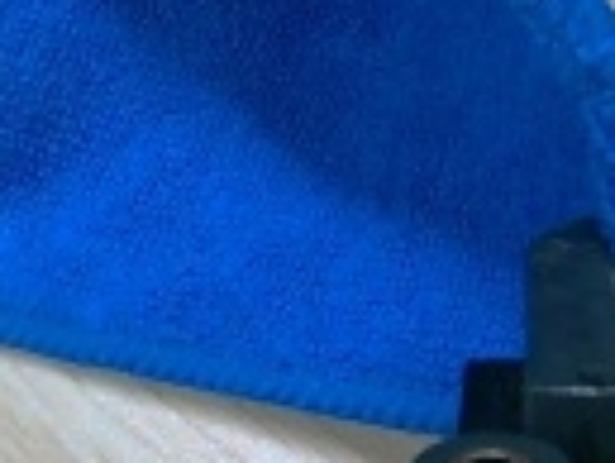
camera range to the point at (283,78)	160 mm
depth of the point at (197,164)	155 mm
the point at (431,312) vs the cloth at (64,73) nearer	the point at (431,312)
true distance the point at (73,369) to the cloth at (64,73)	48 mm
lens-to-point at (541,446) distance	70 mm
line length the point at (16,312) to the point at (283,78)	49 mm
